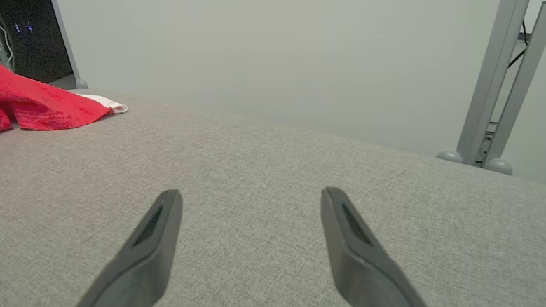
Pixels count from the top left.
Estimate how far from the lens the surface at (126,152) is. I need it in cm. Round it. about 32 centimetres
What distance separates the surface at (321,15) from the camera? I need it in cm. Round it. about 59 centimetres
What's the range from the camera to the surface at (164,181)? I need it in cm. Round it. about 27 centimetres
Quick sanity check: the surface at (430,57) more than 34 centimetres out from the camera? yep
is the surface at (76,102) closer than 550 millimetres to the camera yep
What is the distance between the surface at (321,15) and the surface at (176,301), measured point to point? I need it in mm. about 533 millimetres
